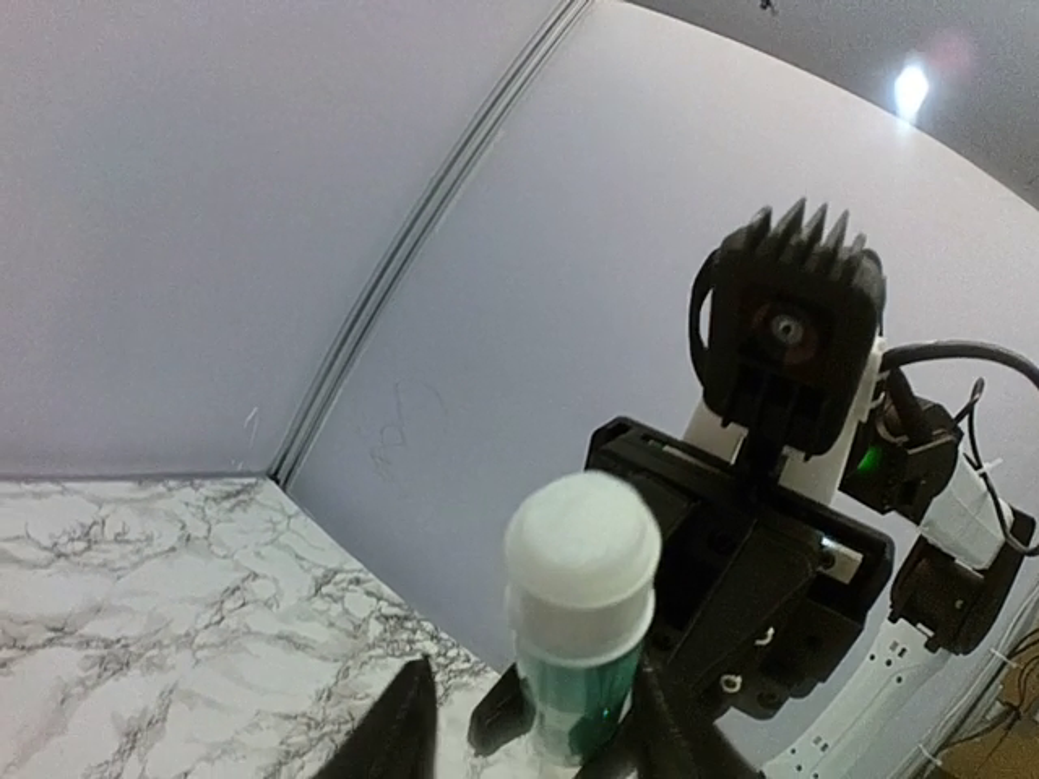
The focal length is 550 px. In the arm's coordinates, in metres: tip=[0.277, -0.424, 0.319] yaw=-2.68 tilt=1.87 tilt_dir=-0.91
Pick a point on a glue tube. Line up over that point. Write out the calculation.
Glue tube: at (582, 539)
Where the gripper would land: below the picture
Error right in the picture ~ -0.015 m
Error up in the picture ~ -0.026 m (measured in the arm's xy plane; from this camera angle, the point appears above the landing spot)
Picture right, in the arm's axes = (cos(yaw), sin(yaw)) = (cos(-2.68), sin(-2.68)) = (-0.895, -0.445)
Picture up, in the arm's axes = (-sin(yaw), cos(yaw)) = (0.445, -0.895)
Move = error right * picture right + error up * picture up = -0.015 * (-0.895, -0.445) + (-0.026) * (0.445, -0.895) = (0.002, 0.030) m
Target = tip + move = (0.277, -0.424) + (0.002, 0.030) = (0.279, -0.394) m
Distance to move = sqrt(0.002**2 + 0.030**2) = 0.030 m
Lined up before moving (within 0.02 m)? 0.030 >= 0.02, so no
